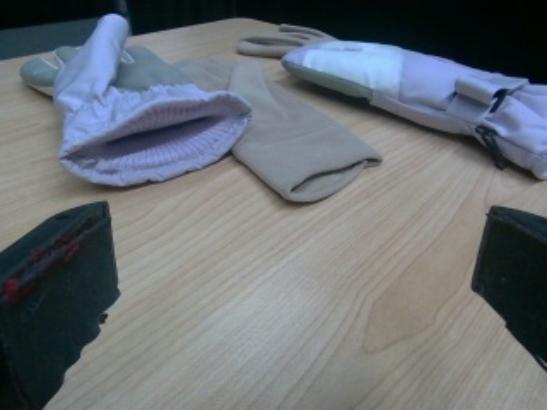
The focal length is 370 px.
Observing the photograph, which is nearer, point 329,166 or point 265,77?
point 329,166

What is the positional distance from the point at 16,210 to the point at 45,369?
170mm

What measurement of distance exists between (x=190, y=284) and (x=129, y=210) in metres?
0.065

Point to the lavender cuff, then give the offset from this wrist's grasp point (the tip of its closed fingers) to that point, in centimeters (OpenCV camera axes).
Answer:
[154, 128], offset (-8.1, -5.6, 11.9)

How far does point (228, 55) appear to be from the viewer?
43.4cm

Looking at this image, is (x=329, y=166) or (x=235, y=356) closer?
(x=235, y=356)

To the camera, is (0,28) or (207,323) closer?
(207,323)

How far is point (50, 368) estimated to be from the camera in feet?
0.207

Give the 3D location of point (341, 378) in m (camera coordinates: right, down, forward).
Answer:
(0.024, 0.062, 0.132)

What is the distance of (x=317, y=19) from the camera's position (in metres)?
0.576

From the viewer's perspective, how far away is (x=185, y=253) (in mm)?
177

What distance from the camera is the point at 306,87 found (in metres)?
0.356

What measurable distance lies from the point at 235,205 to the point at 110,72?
14.2 centimetres

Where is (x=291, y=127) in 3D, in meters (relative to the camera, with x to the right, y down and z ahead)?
(0.014, -0.060, 0.285)

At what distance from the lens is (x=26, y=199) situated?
0.205 metres

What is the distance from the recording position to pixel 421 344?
0.475ft

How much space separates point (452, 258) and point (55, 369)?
0.567ft

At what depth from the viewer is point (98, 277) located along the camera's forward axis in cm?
8.0
